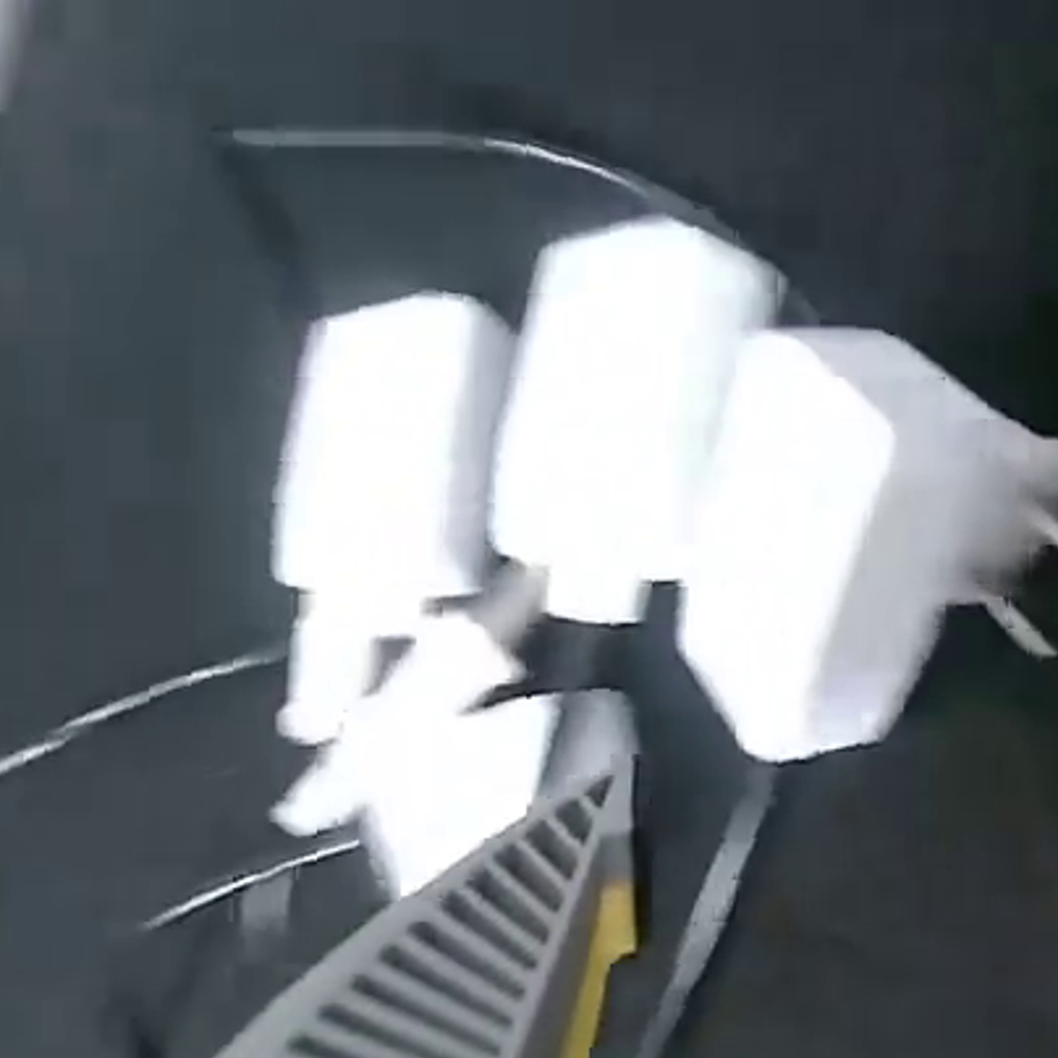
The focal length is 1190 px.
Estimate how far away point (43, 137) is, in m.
0.340
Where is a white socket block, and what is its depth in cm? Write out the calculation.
Location: (383, 485)
Edges: (371, 620), (408, 297)
Span in the image = sqrt((408 - 371)**2 + (620 - 297)**2) = 325 px
Real span ~ 5.5 cm
Depth = focal length * real span / span in the image = 1190 * 5.5 / 325 = 20.1 cm
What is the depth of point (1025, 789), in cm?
15.7
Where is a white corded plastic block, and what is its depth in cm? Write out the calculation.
Location: (645, 307)
Edges: (547, 597), (678, 223)
Span in the image = sqrt((678 - 547)**2 + (597 - 223)**2) = 396 px
Real span ~ 6.1 cm
Depth = focal length * real span / span in the image = 1190 * 6.1 / 396 = 18.3 cm
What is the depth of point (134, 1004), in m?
0.296
